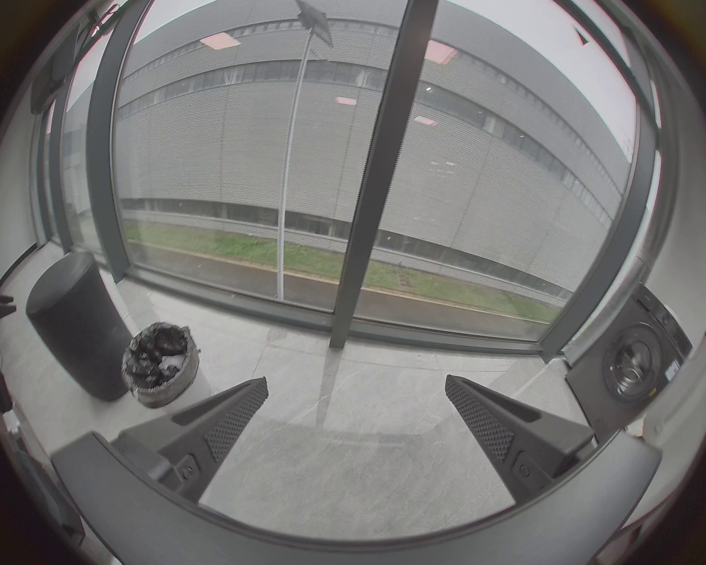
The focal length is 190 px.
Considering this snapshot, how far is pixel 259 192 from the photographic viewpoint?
2.036ft

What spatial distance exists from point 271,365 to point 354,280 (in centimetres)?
45.9

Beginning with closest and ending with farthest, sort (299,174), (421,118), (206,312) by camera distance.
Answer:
(421,118), (299,174), (206,312)

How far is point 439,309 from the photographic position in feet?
2.856

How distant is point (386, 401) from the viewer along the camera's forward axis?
0.649 meters

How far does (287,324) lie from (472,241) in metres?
0.876

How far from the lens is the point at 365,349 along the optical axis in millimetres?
834

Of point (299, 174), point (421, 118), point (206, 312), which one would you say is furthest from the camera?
point (206, 312)

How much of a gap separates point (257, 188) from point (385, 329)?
0.811 metres

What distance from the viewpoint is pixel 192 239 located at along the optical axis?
0.731 metres

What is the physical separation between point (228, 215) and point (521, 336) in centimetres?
175.2

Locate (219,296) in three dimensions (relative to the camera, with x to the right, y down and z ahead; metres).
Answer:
(-0.658, 0.064, 0.835)

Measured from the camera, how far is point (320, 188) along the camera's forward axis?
0.610 m

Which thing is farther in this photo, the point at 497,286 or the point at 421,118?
the point at 497,286

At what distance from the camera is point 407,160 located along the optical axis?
1.741 ft

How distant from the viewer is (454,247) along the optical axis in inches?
27.34

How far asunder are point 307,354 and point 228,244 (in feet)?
1.918

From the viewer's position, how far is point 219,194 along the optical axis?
0.621 m

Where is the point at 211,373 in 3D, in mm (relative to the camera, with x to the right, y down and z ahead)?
(-518, 333, 573)

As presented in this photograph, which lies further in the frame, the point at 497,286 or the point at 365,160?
the point at 497,286

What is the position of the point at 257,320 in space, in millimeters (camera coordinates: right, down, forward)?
(-441, 171, 831)

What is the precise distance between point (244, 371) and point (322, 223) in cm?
62.7
